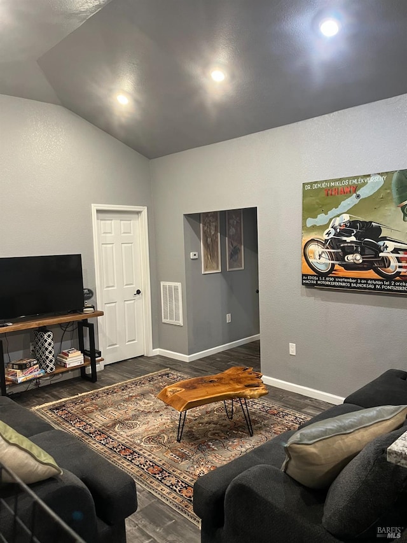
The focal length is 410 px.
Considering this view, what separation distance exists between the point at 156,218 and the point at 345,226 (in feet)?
9.01

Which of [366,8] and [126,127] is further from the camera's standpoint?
[126,127]

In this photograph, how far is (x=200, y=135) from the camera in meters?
4.65

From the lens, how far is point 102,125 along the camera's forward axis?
4918 mm

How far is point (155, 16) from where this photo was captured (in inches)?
120

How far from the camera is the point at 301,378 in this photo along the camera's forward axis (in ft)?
13.6

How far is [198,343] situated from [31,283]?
2274 mm

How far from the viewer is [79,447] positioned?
2.16 metres

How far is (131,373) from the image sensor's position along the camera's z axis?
4984mm

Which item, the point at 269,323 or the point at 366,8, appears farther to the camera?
the point at 269,323

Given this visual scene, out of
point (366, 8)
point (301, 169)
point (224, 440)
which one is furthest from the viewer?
point (301, 169)

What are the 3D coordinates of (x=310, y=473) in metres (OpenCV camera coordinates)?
(0.40, 0.76, 1.54)

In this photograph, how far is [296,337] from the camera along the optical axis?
13.6 feet

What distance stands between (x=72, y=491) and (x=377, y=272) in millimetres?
2827

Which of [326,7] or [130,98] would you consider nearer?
[326,7]

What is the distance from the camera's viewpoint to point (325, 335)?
3.90 metres

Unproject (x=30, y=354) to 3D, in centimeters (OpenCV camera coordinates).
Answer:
(-189, 90, 448)

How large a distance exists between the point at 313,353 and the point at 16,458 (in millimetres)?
3030

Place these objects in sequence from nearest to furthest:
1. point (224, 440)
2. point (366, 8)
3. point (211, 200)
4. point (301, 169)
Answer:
point (366, 8) < point (224, 440) < point (301, 169) < point (211, 200)

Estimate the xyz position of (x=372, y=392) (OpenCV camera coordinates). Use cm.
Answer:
(112, 80, 273)

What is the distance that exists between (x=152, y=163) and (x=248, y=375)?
329 cm

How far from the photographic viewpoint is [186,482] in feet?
8.84

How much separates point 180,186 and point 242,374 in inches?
105
